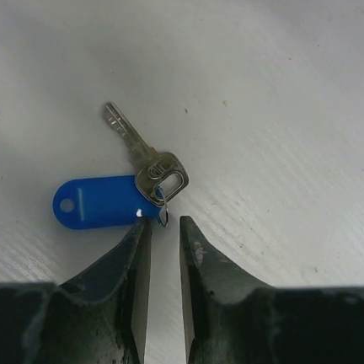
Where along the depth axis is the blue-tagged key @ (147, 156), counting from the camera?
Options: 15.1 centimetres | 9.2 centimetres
15.1 centimetres
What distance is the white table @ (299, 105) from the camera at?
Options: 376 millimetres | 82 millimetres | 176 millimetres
176 millimetres
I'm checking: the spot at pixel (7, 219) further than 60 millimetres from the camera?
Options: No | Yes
Yes
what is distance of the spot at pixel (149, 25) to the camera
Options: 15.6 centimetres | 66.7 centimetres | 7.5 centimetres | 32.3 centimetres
15.6 centimetres
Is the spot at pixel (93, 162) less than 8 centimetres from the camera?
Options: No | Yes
No
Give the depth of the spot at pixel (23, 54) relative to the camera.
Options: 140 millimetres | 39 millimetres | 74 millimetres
140 millimetres
